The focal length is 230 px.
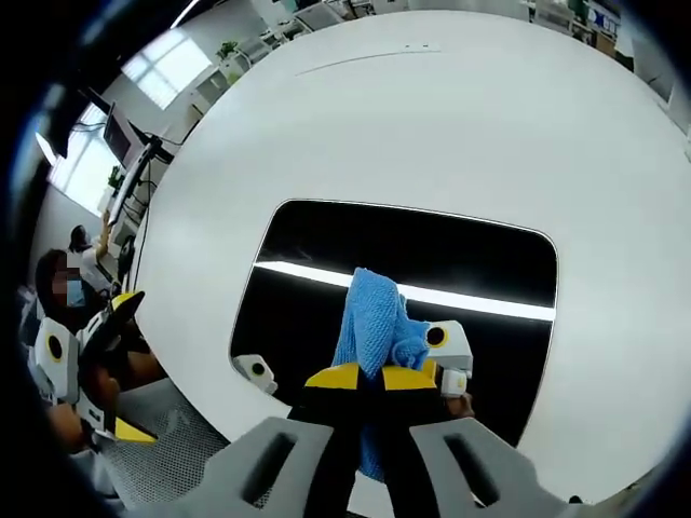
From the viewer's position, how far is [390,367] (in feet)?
0.316

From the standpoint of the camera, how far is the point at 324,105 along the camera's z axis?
0.234 m

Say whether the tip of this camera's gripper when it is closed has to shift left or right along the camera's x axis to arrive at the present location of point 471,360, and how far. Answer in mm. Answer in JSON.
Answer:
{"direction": "right", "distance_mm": 52}

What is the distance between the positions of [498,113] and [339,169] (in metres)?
0.172

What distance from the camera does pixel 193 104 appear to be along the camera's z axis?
8.483 ft

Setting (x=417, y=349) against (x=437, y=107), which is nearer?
(x=417, y=349)

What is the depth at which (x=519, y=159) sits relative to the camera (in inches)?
5.40

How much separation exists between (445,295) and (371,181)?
102 millimetres

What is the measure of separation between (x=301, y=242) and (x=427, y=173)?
0.110m

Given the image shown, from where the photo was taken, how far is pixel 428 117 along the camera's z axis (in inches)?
7.00

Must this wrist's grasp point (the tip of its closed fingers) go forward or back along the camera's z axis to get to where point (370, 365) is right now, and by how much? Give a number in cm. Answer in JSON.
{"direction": "back", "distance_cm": 3.4}

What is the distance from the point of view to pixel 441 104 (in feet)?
0.589

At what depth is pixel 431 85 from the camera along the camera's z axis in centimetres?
19.4

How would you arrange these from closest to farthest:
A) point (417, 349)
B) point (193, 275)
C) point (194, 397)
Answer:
point (417, 349) → point (194, 397) → point (193, 275)

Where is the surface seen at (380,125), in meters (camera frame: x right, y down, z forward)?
(0.023, -0.134, 0.191)

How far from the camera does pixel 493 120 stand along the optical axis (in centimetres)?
15.6

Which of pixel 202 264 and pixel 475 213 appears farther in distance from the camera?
pixel 202 264

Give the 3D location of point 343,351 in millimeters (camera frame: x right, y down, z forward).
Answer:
(-7, 45, 112)

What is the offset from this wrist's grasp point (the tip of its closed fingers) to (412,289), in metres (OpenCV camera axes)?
(0.022, -0.040, 0.004)

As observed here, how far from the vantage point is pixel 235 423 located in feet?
0.470

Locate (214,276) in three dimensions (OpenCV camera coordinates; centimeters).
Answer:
(-14.4, 1.3, 19.8)

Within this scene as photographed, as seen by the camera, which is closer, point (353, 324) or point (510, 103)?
point (353, 324)

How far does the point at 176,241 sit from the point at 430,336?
0.336 meters

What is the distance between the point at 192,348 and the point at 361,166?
24.6 centimetres

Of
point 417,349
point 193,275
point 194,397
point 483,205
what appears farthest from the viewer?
point 193,275

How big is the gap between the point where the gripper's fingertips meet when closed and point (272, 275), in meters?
0.099

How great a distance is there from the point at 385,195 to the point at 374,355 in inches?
4.46
